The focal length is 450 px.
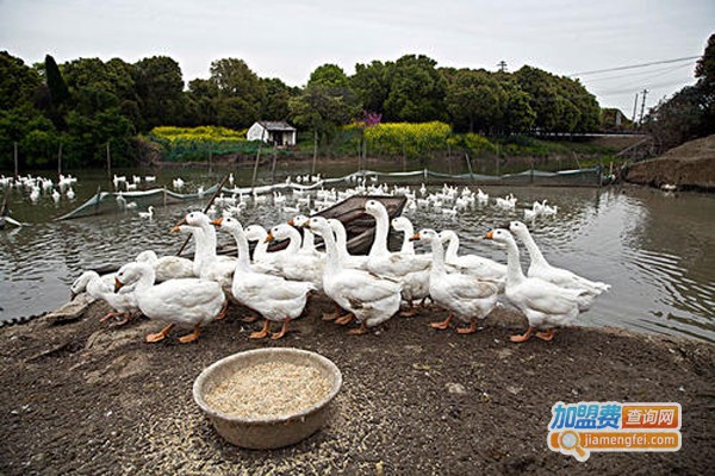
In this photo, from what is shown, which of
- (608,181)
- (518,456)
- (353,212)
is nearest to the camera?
(518,456)

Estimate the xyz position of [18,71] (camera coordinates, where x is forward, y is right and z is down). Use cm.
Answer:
(3762, -2865, -1405)

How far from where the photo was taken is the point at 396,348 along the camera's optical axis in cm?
494

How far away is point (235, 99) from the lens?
51.7 m

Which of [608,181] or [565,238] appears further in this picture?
[608,181]

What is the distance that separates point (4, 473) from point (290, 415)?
2.11 meters

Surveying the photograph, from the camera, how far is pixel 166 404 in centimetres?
389

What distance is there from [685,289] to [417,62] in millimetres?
48820

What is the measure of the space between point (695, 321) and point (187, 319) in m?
7.68

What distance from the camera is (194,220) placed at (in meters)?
5.98

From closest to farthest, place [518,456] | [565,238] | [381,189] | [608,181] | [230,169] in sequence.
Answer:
1. [518,456]
2. [565,238]
3. [381,189]
4. [608,181]
5. [230,169]

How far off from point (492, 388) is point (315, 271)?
2.87 meters

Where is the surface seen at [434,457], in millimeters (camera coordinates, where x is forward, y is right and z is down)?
(3268, 564, 1614)

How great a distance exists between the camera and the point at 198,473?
10.2ft

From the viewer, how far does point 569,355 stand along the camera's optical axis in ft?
15.7

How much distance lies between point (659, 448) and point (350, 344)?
293 cm

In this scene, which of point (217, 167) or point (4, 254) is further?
point (217, 167)

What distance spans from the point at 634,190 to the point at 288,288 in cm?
2622

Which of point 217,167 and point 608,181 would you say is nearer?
point 608,181

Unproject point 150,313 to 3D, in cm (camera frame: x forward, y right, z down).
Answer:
(486, -226, 83)

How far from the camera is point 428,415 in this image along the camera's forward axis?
3.71m

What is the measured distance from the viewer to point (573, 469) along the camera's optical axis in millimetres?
3160

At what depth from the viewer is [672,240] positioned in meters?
13.0
